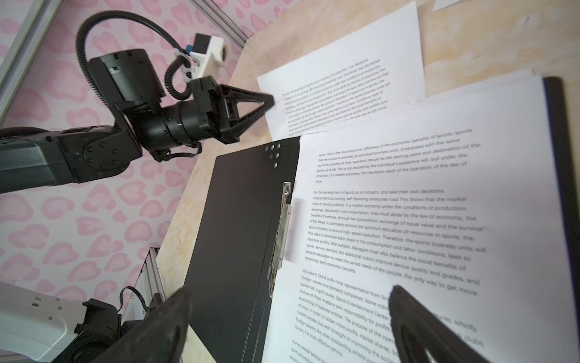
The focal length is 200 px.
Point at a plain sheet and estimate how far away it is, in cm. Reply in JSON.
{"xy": [342, 72], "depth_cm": 26.2}
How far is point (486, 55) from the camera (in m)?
0.17
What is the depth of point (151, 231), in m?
0.66
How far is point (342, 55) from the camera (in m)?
0.26
